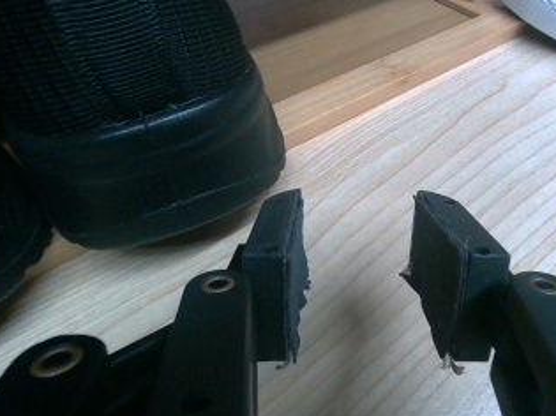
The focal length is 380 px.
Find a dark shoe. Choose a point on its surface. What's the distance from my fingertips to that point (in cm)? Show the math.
Where the fingertips would meet: pixel (355, 237), depth ~ 11.4 cm
Dark shoe: pixel (124, 78), depth ~ 8.9 cm
Ahead = object depth - fingertip depth = 8.9 - 11.4 = -2.5 cm
Right of the fingertips ~ -5.6 cm
Down from the fingertips ~ -3.9 cm
Total distance = sqrt(ahead**2 + right**2 + down**2) = sqrt((-2.5)**2 + (-5.6)**2 + (-3.9)**2) = 7.3 cm
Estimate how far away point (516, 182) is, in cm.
16.1
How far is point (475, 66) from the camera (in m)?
0.22
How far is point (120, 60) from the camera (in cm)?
8.7
